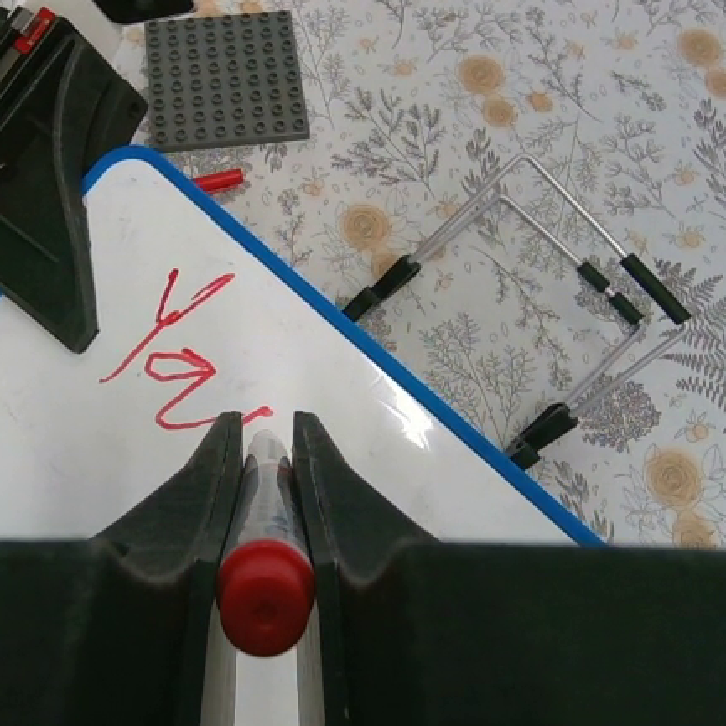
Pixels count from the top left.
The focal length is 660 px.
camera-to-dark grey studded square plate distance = 550 millimeters
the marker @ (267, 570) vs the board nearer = the marker
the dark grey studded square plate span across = 125 millimeters
